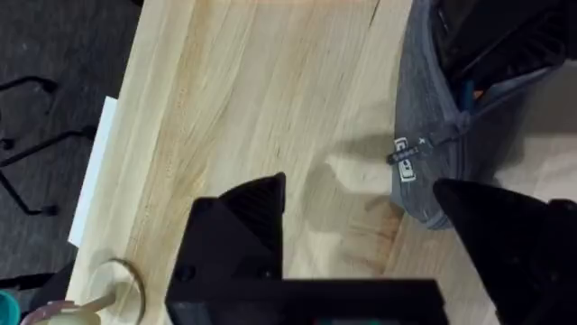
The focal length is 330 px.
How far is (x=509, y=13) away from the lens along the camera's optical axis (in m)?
0.156

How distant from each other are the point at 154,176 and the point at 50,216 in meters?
1.807

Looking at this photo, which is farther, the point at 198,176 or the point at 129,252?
the point at 129,252

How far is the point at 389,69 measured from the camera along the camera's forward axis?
1.090 ft

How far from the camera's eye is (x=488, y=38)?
181 mm

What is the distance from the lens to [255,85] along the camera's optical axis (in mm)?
389

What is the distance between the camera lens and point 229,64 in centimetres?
40.4

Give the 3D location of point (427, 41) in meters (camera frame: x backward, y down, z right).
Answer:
(-0.246, -0.093, 0.106)

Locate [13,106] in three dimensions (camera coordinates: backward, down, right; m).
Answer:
(-1.982, -0.361, -1.641)

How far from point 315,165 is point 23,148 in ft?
7.328

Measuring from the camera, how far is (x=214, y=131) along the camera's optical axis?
16.10 inches

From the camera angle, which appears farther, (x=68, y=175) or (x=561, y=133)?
(x=68, y=175)

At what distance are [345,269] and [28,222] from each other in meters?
2.193

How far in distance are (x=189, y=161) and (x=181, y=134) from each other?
0.037 meters

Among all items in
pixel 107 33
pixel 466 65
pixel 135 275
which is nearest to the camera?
pixel 466 65

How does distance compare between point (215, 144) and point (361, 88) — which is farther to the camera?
point (215, 144)

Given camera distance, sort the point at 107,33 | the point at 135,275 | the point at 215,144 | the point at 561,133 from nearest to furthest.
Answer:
the point at 561,133 → the point at 215,144 → the point at 135,275 → the point at 107,33

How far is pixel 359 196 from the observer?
1.112 ft

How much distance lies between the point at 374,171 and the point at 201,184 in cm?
21.2

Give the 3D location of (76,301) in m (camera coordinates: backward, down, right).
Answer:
(-0.488, 0.200, -0.312)

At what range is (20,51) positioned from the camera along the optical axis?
1982 mm

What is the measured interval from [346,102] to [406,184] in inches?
4.37

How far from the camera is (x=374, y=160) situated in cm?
33.4
